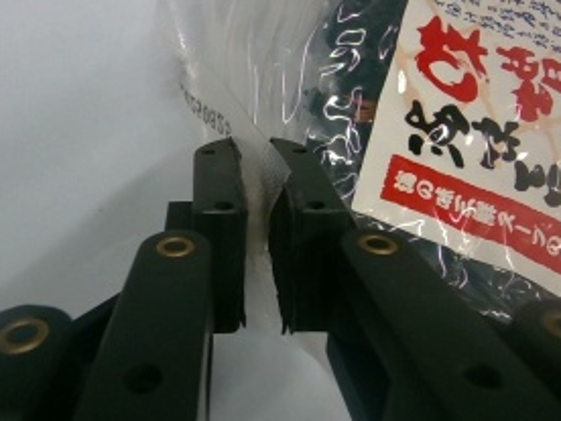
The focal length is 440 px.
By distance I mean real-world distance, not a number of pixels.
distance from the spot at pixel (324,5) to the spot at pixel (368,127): 4.1 centimeters
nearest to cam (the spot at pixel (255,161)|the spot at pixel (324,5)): the spot at pixel (255,161)
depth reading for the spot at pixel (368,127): 11.2 centimeters
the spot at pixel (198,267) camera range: 6.9 centimeters
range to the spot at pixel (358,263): 7.3 centimeters
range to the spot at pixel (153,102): 11.8 centimeters
